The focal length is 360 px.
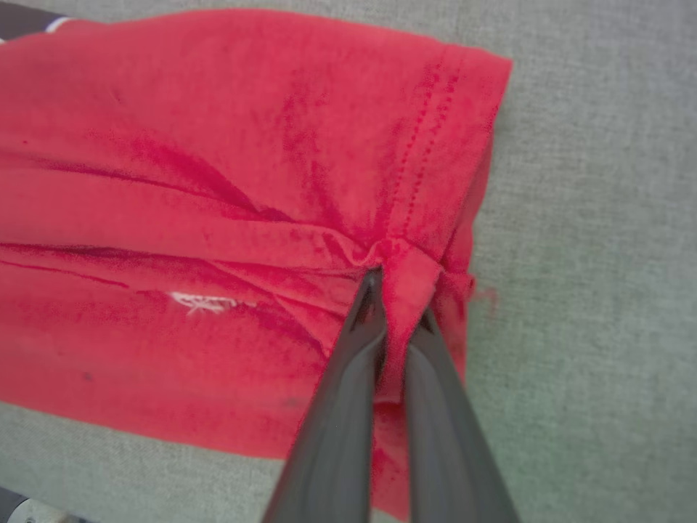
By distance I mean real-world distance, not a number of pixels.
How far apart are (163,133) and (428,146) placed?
73mm

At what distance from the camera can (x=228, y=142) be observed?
0.10 metres

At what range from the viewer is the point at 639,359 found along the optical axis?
9.3 cm

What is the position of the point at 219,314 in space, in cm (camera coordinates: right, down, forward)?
(-3.9, 1.6, 11.2)

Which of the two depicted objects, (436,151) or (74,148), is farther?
(74,148)

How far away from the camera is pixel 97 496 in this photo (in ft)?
0.42

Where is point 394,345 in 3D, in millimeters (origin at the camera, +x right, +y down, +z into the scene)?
(10, 19, 78)

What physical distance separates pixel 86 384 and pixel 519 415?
0.448 feet

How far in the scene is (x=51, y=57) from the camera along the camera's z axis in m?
0.10

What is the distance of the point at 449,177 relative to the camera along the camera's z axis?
0.09 meters

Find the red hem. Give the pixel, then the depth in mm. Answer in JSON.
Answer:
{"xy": [409, 272], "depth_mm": 86}

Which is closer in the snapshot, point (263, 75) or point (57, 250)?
point (263, 75)

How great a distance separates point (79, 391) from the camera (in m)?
0.12

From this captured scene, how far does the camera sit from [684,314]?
9.1 cm

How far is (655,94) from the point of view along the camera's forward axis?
0.10 m

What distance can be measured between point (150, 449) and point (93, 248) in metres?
0.07

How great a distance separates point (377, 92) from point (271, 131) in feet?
0.10
